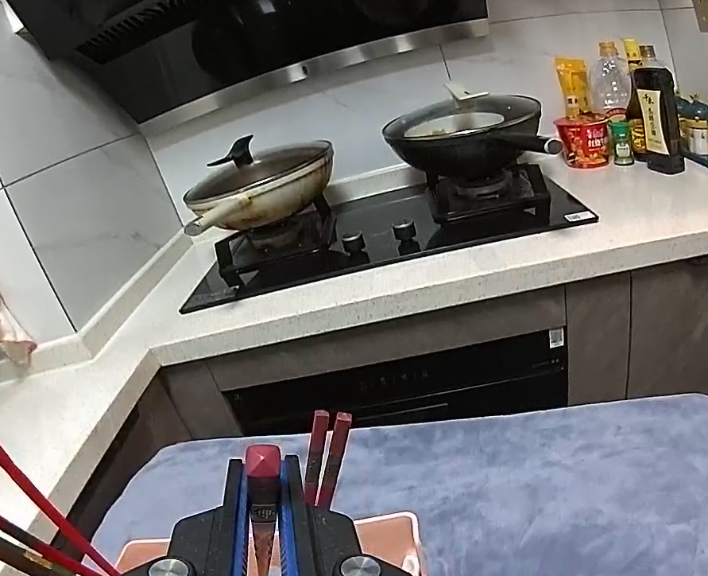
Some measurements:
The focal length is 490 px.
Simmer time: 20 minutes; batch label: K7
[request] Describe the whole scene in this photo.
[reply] This is a kitchen with two lidded pans on a black gas hob set into a pale countertop, with bottles and packaged food grouped at the right. In front is a surface covered in soft blue fabric. At the bottom edge, a dark gripper is over a pink container, with red-ended sticks close by.
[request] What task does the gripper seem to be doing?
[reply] Handling chopsticks
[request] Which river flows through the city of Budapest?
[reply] The Danube
[request] Give me the range from the camera to the desk at [580, 535]. Reply in plain English.
[reply] In this image, the depth of the desk at [580, 535] is roughly 32.8 cm.
[request] Distance of the surface at [676, 360] relative to the surface at [466, 560]? Reply in plain English.
[reply] The direct distance between the surface at [466, 560] and the surface at [676, 360] works out to 64.7 cm.
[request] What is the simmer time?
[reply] 20 minutes
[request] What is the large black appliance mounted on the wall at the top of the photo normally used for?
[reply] It draws away smoke, steam and smells during cooking.
